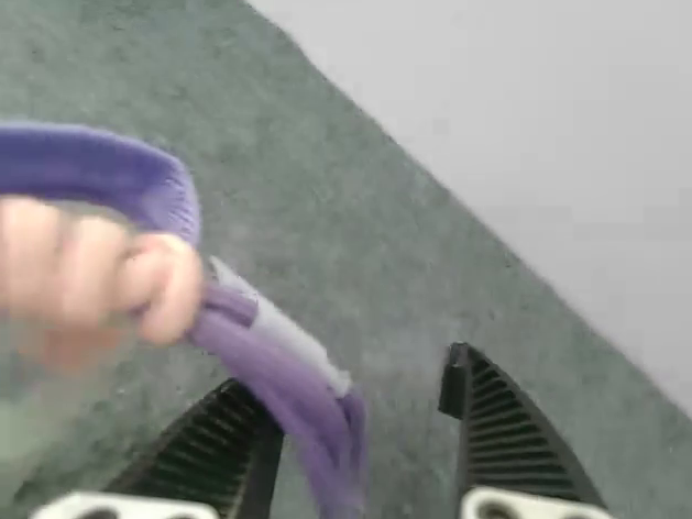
Prompt: Camera distance of the spot at pixel [128, 119]? Roughly is fine.
Response: 349 mm

Prompt: Camera distance of the spot at pixel [644, 242]? Roughly is fine.
Response: 374 mm

Prompt: Camera distance of the spot at pixel [519, 504]? Roughly is fine.
Response: 71 mm

Prompt: Camera distance of the spot at pixel [56, 167]? Roughly is fine.
Response: 102 mm

Prompt: Camera distance of the spot at pixel [300, 13]? Roughly is fine.
Response: 436 mm

